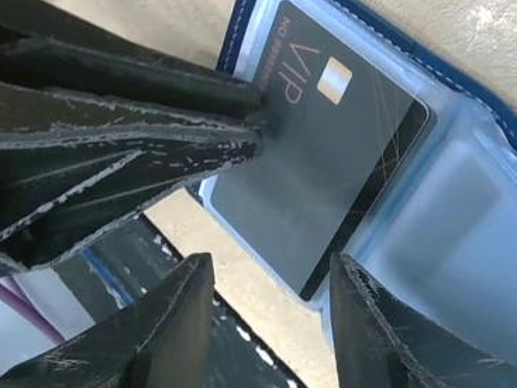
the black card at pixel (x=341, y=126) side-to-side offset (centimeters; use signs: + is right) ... 2
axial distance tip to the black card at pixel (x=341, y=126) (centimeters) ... 3
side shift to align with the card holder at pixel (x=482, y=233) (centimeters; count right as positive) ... 5
